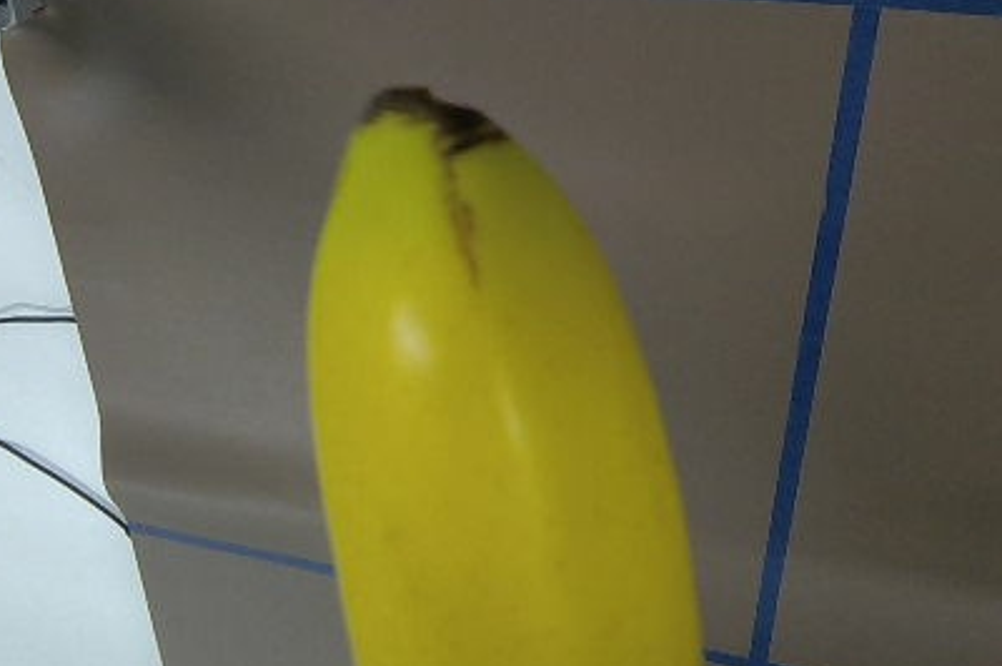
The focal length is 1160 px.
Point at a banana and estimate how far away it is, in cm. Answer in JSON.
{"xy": [507, 524], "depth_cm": 13.1}
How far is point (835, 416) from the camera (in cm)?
54.3
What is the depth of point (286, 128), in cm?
55.2
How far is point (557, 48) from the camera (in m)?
0.489
